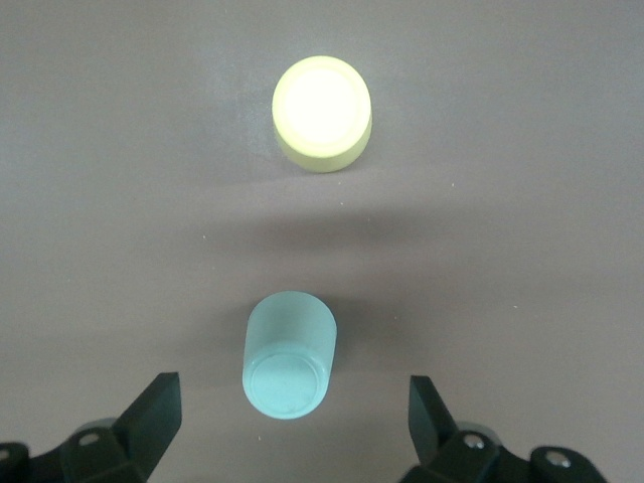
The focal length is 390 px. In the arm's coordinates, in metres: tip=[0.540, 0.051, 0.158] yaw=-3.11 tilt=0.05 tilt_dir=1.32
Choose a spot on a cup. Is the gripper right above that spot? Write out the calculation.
Cup: pixel (289, 352)
Going straight down, the gripper lands at: (312, 284)
Error right in the image ~ -0.013 m
Error up in the image ~ -0.024 m
Image right, in the arm's axes = (cos(yaw), sin(yaw)) = (cos(-3.11), sin(-3.11)) = (-1.000, -0.032)
Image up, in the arm's axes = (-sin(yaw), cos(yaw)) = (0.032, -1.000)
Move = error right * image right + error up * image up = -0.013 * (-1.000, -0.032) + (-0.024) * (0.032, -1.000) = (0.012, 0.024) m
Target = tip + move = (0.540, 0.051) + (0.012, 0.024) = (0.552, 0.075) m
Distance to move = sqrt(0.012**2 + 0.024**2) = 0.027 m
Lined up (within 0.02 m)? 0.027 >= 0.02, so no
